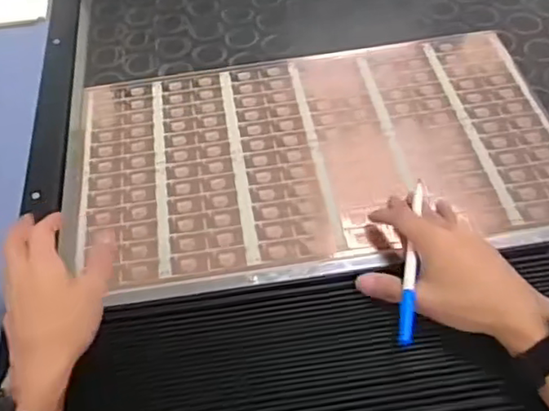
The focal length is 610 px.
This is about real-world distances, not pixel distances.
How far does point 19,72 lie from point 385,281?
0.549m

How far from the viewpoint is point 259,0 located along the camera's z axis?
2.777ft

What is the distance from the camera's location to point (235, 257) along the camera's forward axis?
1.920 feet

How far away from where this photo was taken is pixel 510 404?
0.480 m

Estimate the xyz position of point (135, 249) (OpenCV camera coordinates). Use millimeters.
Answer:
(-136, 43, 595)

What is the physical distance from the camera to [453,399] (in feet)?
1.641

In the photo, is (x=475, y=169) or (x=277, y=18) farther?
(x=277, y=18)

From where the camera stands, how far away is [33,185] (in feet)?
2.149

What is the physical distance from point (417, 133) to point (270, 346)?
0.286m

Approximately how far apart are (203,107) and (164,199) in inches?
5.62

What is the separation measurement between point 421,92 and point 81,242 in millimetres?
413

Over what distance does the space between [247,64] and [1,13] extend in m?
0.376

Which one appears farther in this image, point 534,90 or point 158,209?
point 534,90

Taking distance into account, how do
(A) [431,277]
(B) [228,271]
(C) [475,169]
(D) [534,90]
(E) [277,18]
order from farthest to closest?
(E) [277,18] → (D) [534,90] → (C) [475,169] → (B) [228,271] → (A) [431,277]

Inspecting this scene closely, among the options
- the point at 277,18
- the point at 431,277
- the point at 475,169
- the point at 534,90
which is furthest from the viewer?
the point at 277,18

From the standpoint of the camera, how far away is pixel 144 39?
0.808m

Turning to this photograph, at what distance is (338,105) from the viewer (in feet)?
2.314

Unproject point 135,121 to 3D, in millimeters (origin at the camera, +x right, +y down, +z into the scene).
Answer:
(-163, -98, 705)

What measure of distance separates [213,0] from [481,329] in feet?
1.925

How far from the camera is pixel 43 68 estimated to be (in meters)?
0.782

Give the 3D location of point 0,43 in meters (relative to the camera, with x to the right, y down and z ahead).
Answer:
(-0.373, -0.220, 0.813)

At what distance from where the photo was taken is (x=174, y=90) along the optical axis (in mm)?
738

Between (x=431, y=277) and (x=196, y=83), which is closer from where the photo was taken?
(x=431, y=277)
